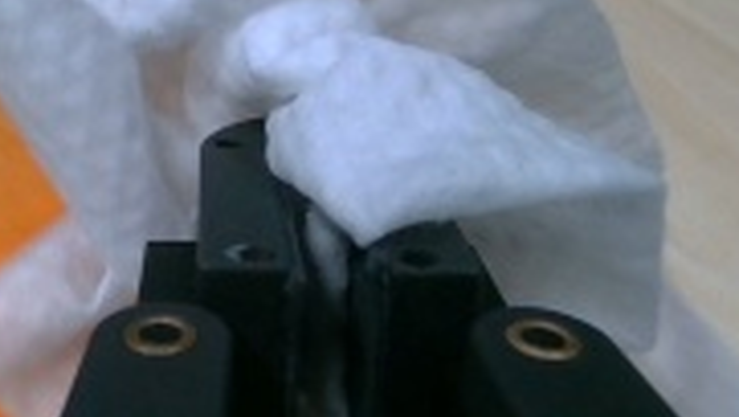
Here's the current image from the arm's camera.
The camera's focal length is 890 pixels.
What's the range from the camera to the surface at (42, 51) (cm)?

9.3 cm.

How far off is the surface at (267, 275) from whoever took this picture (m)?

Roughly 0.074 m from the viewpoint.

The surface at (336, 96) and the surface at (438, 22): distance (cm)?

Approximately 3.1 cm.

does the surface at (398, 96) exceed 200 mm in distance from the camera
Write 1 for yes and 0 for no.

0

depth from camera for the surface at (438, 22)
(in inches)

Roughly 4.6 in from the viewpoint.

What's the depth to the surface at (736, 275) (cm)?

Looks like 20.8 cm.

